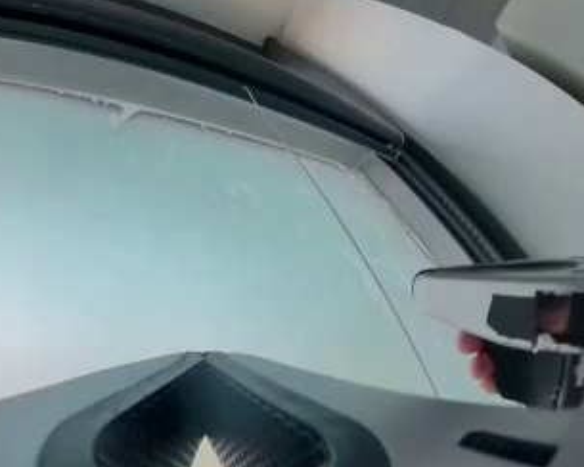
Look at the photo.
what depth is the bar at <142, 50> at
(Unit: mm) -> Around 232 millimeters.
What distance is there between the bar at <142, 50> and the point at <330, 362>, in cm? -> Around 32.9 centimeters.
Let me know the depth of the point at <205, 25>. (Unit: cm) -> Around 83.0 centimeters.
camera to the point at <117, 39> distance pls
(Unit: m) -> Around 0.216 meters.
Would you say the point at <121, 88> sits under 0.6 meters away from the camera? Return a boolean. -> True
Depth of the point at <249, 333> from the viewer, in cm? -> Around 18.3 centimeters.
